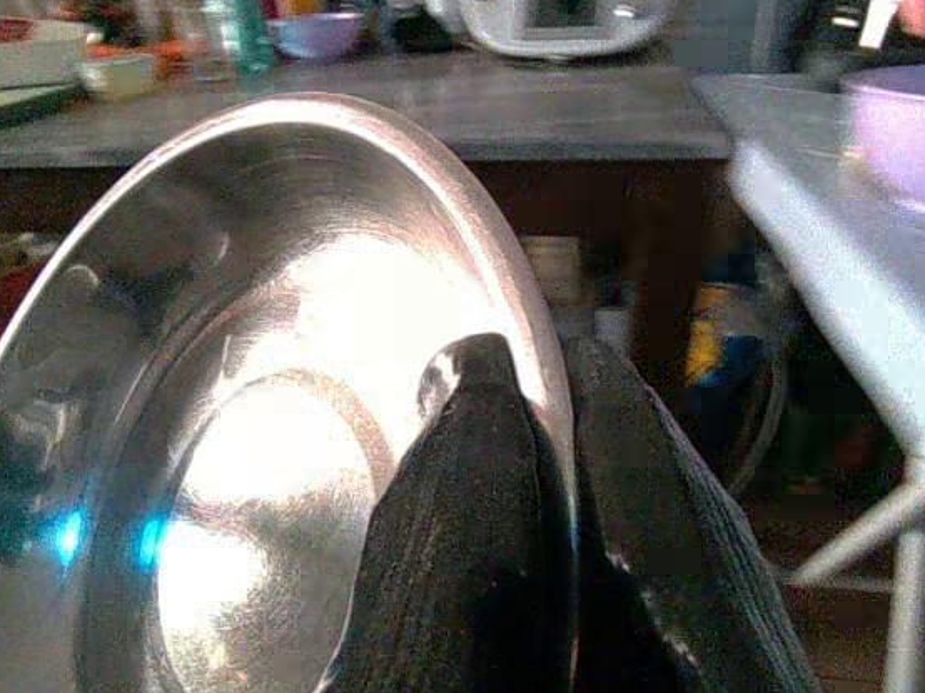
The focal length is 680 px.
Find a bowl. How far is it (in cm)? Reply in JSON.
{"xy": [321, 37], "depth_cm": 100.1}
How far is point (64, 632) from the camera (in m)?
0.162
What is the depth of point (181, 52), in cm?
109.4
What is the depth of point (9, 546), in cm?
16.3
